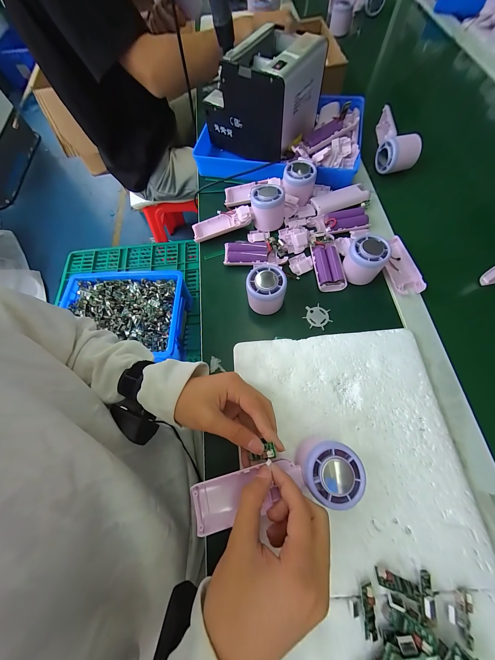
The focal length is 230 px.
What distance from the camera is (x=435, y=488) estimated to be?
25.1cm

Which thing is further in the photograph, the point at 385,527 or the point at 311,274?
the point at 311,274

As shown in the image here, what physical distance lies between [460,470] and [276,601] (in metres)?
0.246

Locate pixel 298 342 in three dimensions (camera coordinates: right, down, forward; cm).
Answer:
(7.2, 1.7, 32.6)

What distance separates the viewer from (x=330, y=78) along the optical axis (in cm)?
50.0

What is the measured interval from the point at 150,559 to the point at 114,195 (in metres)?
1.789

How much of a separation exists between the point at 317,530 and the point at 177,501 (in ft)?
0.746

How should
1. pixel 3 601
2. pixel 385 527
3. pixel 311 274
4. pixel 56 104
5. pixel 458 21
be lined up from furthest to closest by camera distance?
pixel 56 104
pixel 458 21
pixel 311 274
pixel 385 527
pixel 3 601

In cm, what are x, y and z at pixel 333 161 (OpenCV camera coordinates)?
(15.5, -30.2, 41.6)

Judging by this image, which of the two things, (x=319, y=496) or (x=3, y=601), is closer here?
(x=3, y=601)

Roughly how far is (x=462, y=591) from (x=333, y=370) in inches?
9.07

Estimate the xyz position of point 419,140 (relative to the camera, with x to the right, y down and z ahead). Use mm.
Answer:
(302, -334, 407)

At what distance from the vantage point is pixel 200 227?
421 mm

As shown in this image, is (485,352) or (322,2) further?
(322,2)

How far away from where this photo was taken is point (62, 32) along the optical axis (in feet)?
1.382

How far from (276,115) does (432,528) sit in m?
0.599

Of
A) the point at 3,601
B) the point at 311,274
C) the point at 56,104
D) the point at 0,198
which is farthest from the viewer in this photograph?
the point at 0,198

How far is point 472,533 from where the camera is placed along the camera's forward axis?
0.235m

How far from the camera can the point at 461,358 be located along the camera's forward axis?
402 millimetres

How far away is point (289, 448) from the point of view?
0.275m

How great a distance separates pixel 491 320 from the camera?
1.208ft

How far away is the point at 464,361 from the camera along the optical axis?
400 mm

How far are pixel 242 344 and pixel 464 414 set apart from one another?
11.56 inches
